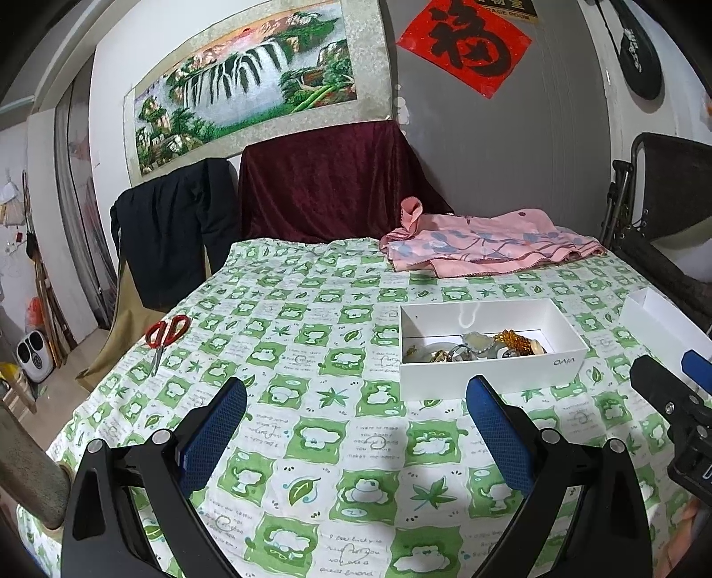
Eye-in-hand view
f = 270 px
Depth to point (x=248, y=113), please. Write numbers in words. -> sixty-nine centimetres
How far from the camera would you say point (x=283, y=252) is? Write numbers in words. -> sixty-two centimetres
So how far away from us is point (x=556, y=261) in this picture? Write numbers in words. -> forty-three centimetres
